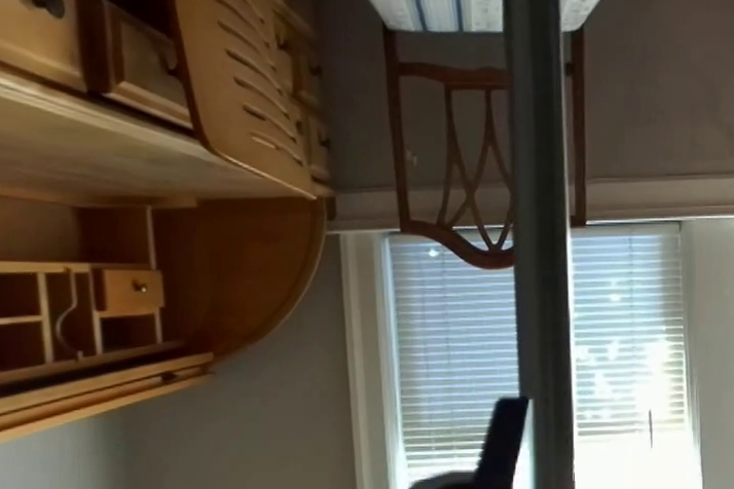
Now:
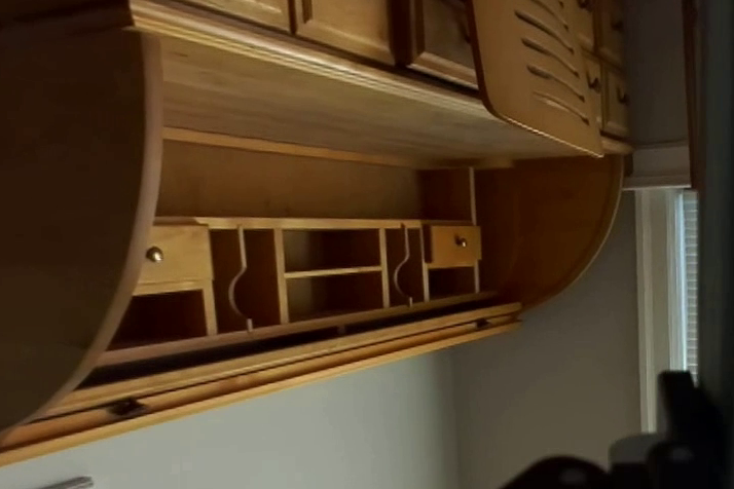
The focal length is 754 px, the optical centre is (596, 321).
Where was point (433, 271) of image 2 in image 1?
[106, 321]
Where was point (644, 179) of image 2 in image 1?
[348, 222]
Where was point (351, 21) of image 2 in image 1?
[38, 41]
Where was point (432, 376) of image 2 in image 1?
[98, 440]
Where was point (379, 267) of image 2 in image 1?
[39, 317]
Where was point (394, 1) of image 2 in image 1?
[86, 25]
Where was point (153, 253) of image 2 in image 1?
out of view
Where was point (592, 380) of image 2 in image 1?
[298, 430]
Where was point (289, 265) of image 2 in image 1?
out of view
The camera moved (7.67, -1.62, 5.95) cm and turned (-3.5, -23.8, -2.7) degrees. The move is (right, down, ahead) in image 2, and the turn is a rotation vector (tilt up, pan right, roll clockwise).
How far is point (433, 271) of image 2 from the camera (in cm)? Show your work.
In image 1: (106, 321)
Lens distortion: small
Without the rotation = (106, 321) rotated by (3.5, 23.8, 2.7) degrees = (474, 265)
Parallax in x = 474 − 433 = 41 px
Pixels from centre = 474 − 596 = -122 px
Depth = (focal length × move right − pixels from centre × move ahead) / parallax = (754 × 7.67 − (-122) × 5.95) / 41 = (5783.18 − (-725.9)) / 41 = 6509.08 / 41 = 158.8 cm
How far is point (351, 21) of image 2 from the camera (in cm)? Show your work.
In image 1: (38, 41)
Lens distortion: small
Without the rotation = (38, 41) rotated by (3.5, 23.8, 2.7) degrees = (431, 26)
Parallax in x = 431 − 351 = 80 px
Pixels from centre = 431 − 596 = -165 px
Depth = (focal length × move right − pixels from centre × move ahead) / parallax = (754 × 7.67 − (-165) × 5.95) / 80 = (5783.18 − (-981.75)) / 80 = 6764.93 / 80 = 84.6 cm
